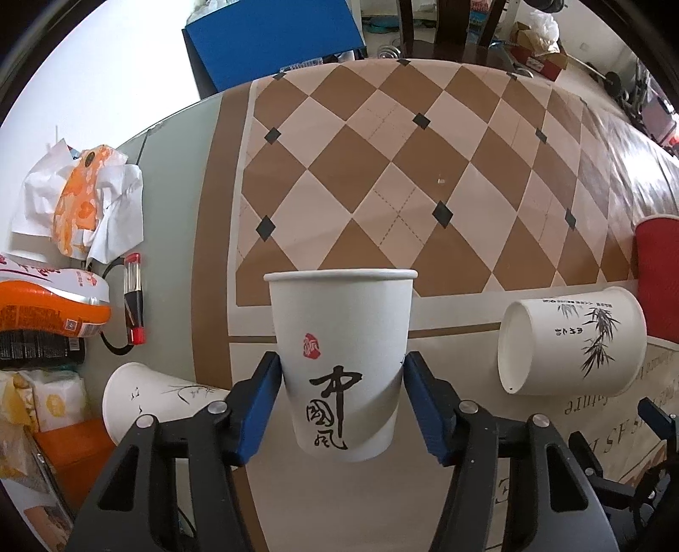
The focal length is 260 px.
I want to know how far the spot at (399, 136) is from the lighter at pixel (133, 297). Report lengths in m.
about 0.315 meters

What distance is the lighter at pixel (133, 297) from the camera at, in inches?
about 8.5 inches

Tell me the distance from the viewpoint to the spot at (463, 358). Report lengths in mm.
about 171 millimeters

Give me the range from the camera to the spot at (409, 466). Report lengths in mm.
about 164 millimeters

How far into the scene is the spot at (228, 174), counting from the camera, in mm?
about 230 millimeters

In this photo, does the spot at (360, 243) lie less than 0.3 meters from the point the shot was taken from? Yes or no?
yes

